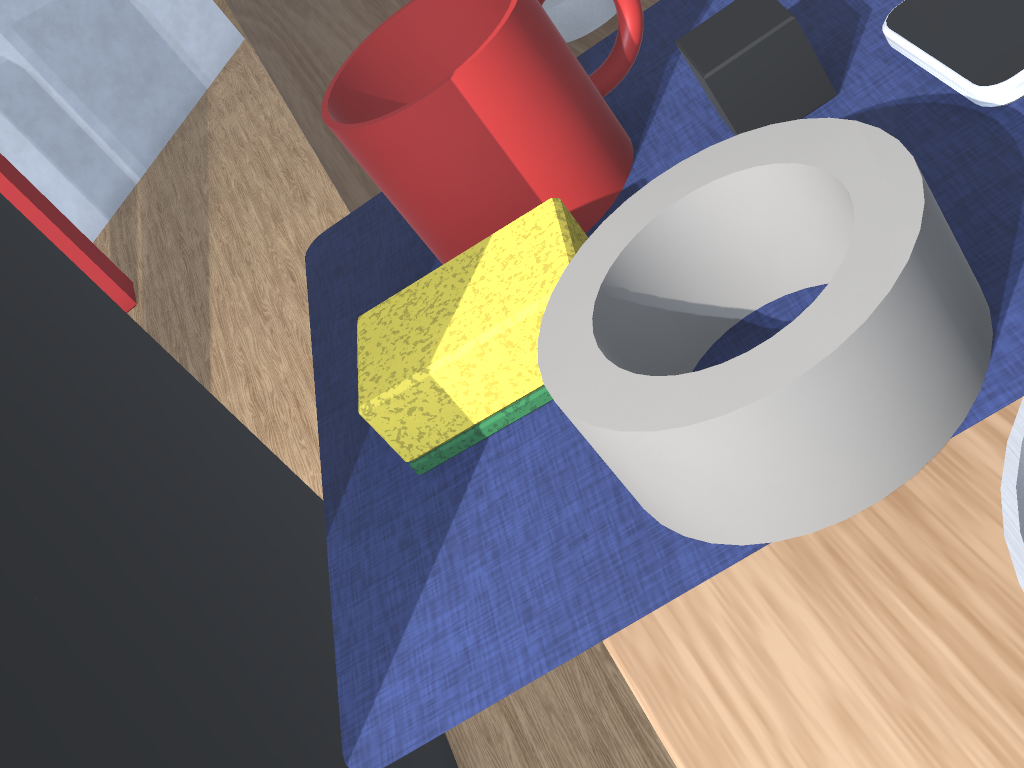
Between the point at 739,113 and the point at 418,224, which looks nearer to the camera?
the point at 739,113

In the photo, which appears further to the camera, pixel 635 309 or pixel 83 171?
pixel 83 171

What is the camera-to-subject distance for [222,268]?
272.3 centimetres

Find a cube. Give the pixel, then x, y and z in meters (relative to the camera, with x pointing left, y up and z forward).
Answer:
(756, 65), at (-0.082, 0.106, 0.449)

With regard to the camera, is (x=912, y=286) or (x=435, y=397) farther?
(x=435, y=397)

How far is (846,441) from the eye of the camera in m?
0.32

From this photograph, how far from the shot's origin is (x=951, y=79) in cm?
42.0

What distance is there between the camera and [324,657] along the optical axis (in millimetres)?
1316

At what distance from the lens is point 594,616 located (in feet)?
1.19

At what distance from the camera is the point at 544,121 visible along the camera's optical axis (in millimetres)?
472

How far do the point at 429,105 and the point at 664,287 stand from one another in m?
0.12

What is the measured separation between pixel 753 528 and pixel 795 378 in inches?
2.03

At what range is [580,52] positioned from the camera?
0.60 meters

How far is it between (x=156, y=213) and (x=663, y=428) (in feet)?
9.83

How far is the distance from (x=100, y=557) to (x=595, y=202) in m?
0.66

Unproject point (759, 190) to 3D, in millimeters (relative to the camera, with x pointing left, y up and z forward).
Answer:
(-70, 55, 379)

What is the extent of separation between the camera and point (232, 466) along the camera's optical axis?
4.905 ft

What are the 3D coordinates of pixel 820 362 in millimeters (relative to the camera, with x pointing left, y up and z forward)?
(-70, 5, 307)
